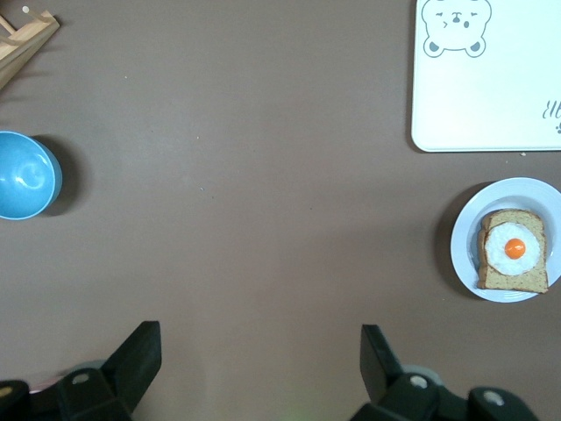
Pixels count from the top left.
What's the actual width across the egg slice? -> Roughly 91 millimetres
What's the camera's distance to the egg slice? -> Roughly 568 millimetres
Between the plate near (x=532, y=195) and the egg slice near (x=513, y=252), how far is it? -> Roughly 102 millimetres
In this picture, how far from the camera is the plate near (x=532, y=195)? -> Roughly 570 millimetres
